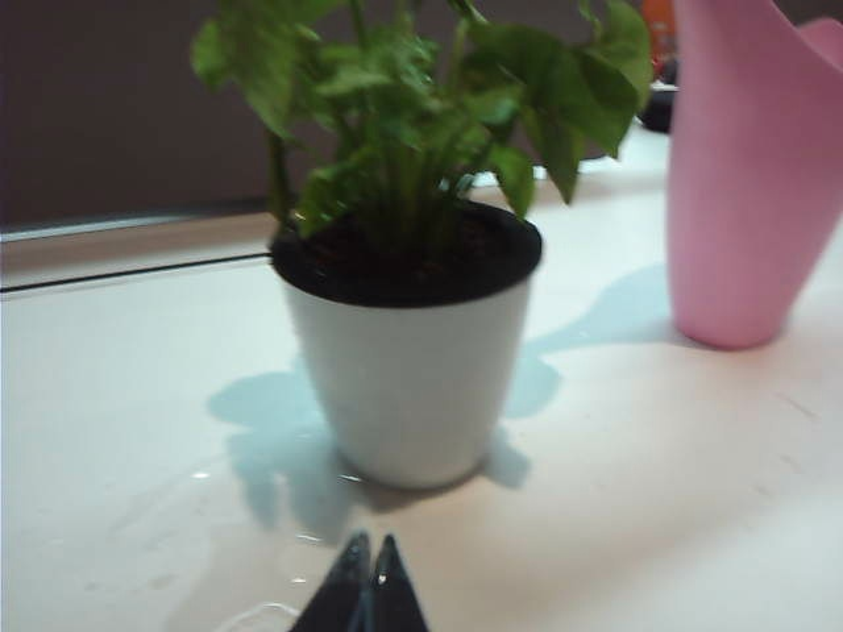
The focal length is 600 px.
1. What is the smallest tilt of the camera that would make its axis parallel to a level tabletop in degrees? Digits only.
29
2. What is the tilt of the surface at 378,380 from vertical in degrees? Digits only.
11
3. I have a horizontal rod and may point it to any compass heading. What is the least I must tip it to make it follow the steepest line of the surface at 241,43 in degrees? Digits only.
81
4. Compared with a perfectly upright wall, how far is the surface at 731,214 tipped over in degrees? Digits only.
13
